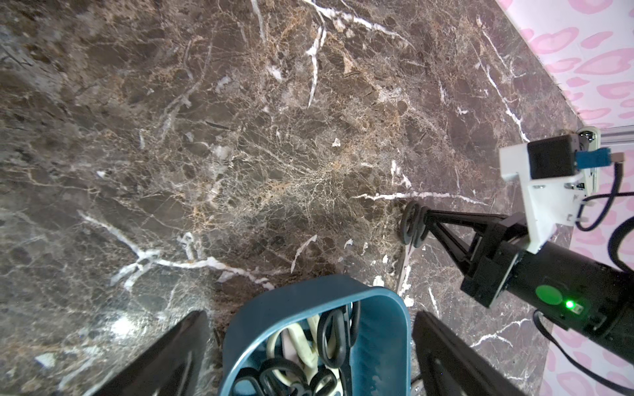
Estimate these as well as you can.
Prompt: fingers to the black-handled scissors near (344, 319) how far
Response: 0.138 meters.

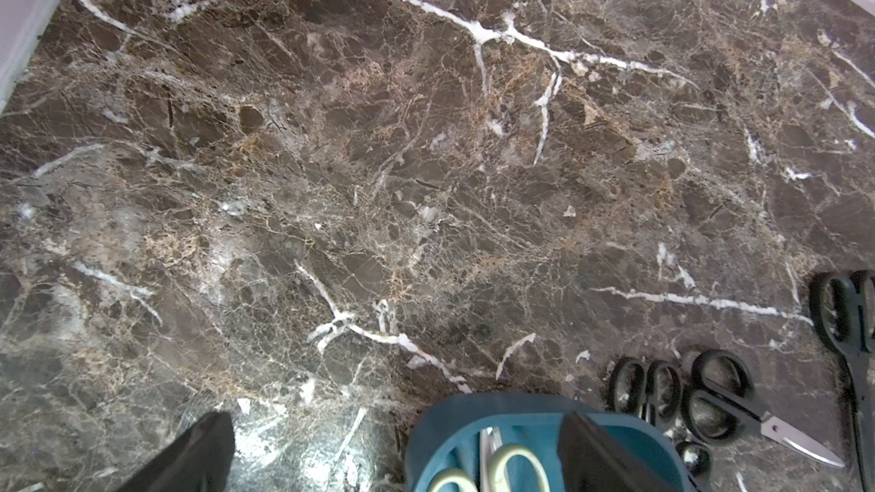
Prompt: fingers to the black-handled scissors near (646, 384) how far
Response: 0.262 meters.

